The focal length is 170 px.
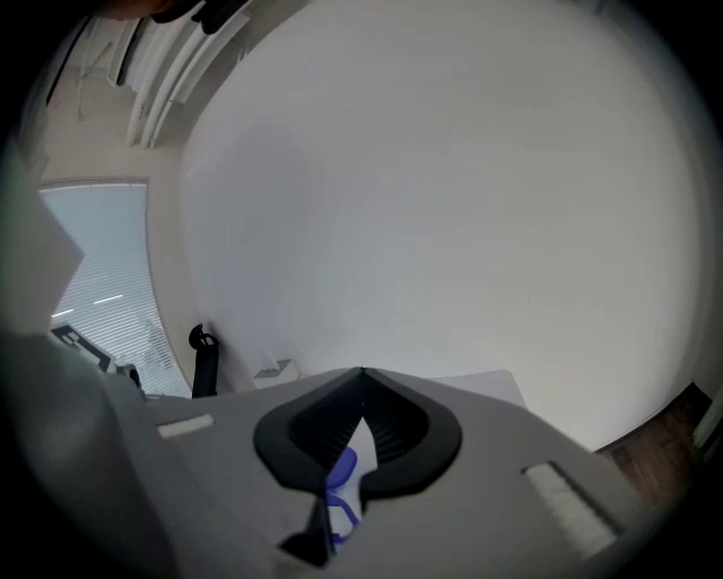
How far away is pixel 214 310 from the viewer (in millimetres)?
778

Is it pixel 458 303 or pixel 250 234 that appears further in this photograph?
pixel 250 234

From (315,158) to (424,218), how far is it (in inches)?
13.04

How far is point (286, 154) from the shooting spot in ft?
1.371

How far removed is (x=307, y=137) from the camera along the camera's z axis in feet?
1.253

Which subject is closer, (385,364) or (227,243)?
(385,364)

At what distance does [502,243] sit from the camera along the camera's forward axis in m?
0.281

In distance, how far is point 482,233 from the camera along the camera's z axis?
29.2cm

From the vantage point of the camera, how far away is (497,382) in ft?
0.946

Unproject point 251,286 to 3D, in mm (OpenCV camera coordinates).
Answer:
(-441, 9, 584)

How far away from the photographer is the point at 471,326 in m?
0.335

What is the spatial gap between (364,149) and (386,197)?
0.447 feet

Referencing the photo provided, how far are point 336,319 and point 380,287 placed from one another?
0.162 metres

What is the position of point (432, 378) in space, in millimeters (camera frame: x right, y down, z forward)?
(172, 244, 392)

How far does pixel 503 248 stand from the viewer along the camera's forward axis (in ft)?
0.924

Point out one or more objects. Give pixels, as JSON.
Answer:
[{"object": "pack", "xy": [343, 469]}]

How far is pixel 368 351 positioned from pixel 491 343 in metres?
0.309

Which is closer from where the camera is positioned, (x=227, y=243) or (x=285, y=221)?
(x=285, y=221)
